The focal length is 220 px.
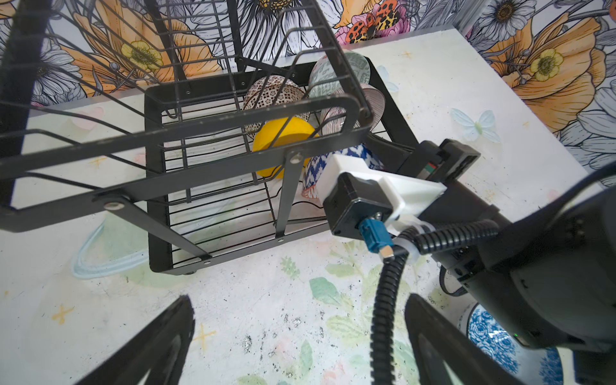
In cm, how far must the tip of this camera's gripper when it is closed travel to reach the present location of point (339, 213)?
5.6

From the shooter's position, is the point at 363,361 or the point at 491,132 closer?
the point at 363,361

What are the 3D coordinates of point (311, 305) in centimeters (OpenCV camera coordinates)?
(1.6, 16.3, 31.4)

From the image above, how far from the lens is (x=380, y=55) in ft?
1.77

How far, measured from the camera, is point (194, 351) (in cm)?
28.2

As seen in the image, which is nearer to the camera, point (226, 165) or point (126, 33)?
point (226, 165)

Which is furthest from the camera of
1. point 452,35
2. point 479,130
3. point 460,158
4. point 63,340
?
point 452,35

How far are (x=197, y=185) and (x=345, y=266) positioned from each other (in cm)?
28.0

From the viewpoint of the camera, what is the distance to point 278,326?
11.83 inches

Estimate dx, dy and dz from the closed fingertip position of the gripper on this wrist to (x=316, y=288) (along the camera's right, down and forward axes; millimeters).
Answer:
(25, 94, 229)

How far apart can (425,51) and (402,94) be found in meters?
0.17

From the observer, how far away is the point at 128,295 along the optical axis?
0.30 metres

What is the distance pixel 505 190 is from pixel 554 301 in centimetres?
42.8

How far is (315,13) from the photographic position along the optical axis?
0.17 m

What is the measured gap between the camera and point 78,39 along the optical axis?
1.180 ft

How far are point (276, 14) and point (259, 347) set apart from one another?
0.55 metres

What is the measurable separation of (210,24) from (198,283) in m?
0.43

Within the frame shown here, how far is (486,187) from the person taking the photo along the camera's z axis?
0.42 m

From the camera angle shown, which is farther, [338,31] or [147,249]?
[338,31]

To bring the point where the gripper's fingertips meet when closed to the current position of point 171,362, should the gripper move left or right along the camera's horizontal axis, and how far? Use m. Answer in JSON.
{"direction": "left", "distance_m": 0.047}

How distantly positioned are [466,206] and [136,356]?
0.646 ft

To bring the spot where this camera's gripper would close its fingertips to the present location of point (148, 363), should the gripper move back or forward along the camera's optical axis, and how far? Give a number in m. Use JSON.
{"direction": "back", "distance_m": 0.027}

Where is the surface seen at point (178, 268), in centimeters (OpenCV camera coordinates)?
(-14.8, 9.5, 26.2)

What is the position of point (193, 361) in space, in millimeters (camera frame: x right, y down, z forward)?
(-137, 212, 278)

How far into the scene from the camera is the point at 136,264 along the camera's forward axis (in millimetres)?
314

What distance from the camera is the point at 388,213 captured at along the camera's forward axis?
0.13 metres

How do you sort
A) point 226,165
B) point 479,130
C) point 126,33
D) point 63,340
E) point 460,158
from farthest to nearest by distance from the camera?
point 479,130 > point 126,33 > point 63,340 > point 460,158 > point 226,165
